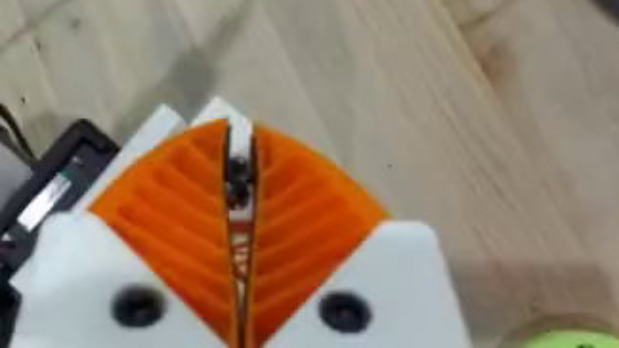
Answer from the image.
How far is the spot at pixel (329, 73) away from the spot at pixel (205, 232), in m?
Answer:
~0.249 m
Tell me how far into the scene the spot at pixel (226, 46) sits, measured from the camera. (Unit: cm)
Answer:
The depth is 37.8 cm.
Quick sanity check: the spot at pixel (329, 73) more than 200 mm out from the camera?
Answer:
Yes.
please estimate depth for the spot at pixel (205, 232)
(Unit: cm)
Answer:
About 13.4 cm from the camera.
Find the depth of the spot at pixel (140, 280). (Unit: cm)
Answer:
11.9 cm or so.
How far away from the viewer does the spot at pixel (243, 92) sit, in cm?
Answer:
It's about 37.4 cm away.
